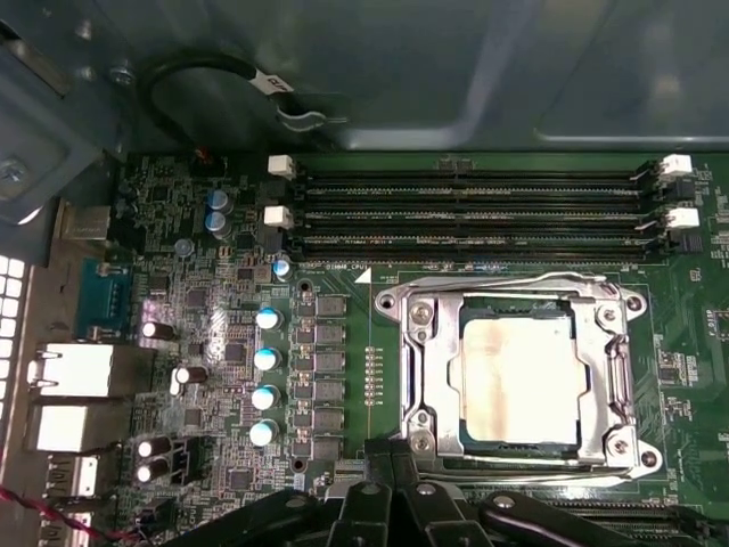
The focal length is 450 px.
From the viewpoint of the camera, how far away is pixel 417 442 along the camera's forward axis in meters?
0.159

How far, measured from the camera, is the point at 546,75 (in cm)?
14.1

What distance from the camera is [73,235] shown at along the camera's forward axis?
15.7 centimetres

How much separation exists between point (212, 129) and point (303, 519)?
0.457 feet

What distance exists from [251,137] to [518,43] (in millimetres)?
103

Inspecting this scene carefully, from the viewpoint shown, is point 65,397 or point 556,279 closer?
point 65,397

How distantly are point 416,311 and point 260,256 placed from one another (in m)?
0.065

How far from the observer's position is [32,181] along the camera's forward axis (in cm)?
12.5

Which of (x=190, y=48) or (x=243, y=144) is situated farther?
(x=243, y=144)

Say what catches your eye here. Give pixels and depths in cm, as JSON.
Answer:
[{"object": "metal-framed socket", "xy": [416, 377], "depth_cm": 16.4}, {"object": "cpu", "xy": [517, 377], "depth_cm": 16.0}]

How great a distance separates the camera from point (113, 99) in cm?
14.1

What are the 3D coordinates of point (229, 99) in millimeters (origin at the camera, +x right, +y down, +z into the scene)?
(-46, -61, 155)

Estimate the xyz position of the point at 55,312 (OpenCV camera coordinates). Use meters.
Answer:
(-0.105, 0.012, 0.154)

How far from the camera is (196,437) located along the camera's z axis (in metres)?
0.167

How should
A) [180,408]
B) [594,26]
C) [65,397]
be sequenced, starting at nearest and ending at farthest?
[594,26]
[65,397]
[180,408]

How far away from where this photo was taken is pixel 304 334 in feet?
0.564

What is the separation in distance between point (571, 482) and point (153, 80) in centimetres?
19.1

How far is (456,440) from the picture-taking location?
6.20 inches
